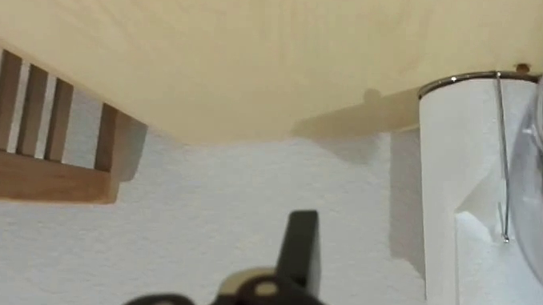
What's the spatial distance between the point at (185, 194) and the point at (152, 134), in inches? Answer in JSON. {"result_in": 4.9}
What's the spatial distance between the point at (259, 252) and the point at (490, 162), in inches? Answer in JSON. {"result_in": 19.1}
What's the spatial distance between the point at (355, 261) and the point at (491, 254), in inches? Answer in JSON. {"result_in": 13.6}
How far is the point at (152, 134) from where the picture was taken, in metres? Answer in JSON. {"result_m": 1.110}
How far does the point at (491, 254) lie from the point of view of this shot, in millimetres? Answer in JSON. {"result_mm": 652}
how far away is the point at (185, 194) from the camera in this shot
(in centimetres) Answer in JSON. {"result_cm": 108.2}
